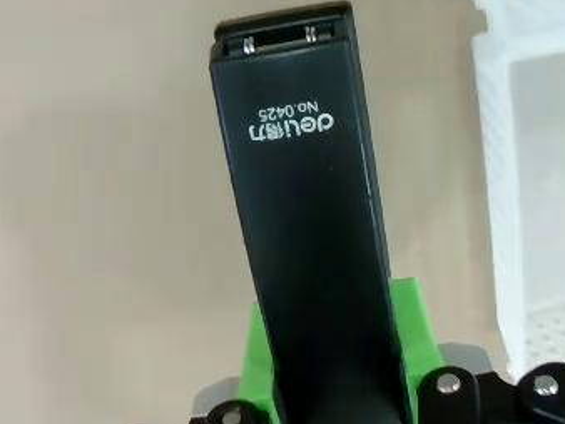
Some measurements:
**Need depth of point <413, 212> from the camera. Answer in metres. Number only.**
0.356

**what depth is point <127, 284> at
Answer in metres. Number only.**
0.363

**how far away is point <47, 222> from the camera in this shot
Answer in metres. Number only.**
0.339

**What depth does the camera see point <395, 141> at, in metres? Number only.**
0.334

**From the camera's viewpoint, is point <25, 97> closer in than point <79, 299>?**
yes

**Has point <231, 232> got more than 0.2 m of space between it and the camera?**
yes

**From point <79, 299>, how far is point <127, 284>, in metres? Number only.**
0.034

